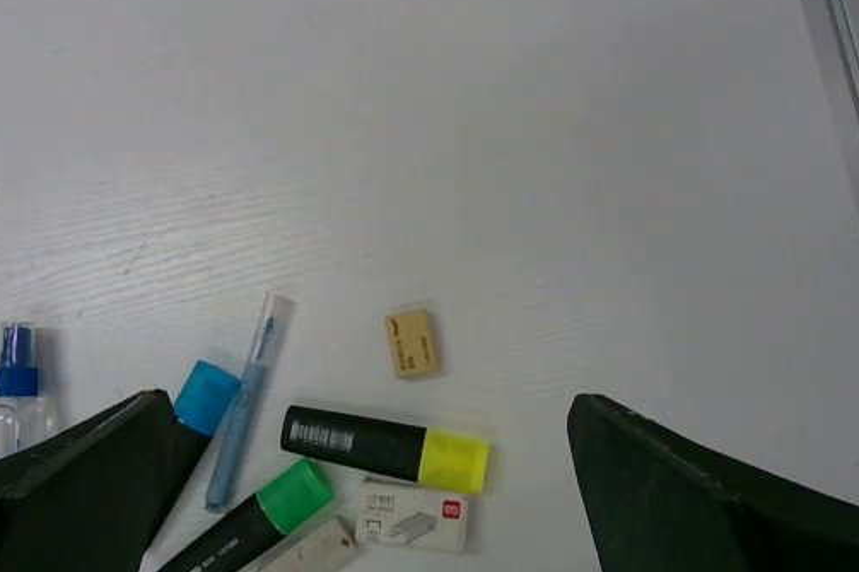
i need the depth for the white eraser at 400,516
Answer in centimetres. 32.9
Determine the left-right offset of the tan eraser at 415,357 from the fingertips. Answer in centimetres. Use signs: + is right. 2.4
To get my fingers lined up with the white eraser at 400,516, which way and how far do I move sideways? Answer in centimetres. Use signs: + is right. 1.6
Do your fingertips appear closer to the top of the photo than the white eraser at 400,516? yes
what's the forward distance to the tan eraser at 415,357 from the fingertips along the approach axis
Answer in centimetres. 12.5
